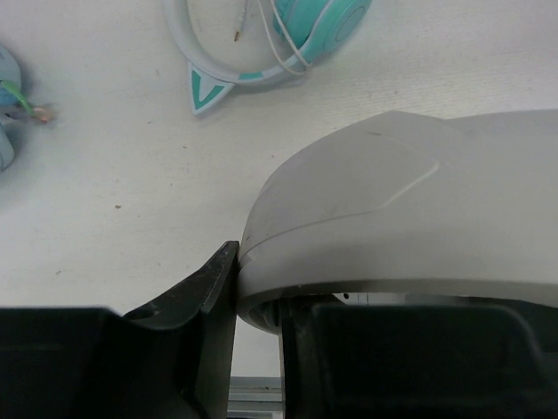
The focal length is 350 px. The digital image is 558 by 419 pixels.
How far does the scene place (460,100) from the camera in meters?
0.325

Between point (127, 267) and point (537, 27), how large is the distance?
0.471 metres

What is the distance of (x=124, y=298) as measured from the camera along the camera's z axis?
409 millimetres

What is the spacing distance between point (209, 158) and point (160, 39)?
0.431ft

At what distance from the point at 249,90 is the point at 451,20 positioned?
19.6 cm

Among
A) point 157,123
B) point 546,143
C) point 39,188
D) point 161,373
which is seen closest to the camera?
point 161,373

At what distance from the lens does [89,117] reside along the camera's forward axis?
38.1cm

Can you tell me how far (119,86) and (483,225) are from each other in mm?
396

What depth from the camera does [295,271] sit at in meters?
0.080

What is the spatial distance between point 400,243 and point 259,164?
0.997 feet

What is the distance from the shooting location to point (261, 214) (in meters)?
0.105

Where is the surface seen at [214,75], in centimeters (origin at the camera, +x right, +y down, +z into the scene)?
(-6.1, -12.5, 32.5)

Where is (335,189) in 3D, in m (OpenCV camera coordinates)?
(0.013, -0.005, 0.085)

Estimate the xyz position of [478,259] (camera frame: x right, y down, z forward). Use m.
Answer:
(0.033, 0.008, 0.059)

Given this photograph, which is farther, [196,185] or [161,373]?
[196,185]

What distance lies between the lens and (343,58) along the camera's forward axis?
334 millimetres

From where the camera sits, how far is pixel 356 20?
29.2cm

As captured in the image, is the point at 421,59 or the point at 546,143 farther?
the point at 421,59

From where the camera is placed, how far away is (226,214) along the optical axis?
0.375 meters

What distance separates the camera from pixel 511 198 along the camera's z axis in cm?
6.3

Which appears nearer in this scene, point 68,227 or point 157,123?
point 157,123

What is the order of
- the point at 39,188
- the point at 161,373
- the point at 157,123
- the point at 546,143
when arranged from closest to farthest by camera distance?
the point at 161,373 < the point at 546,143 < the point at 157,123 < the point at 39,188

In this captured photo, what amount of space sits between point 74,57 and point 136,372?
437 mm
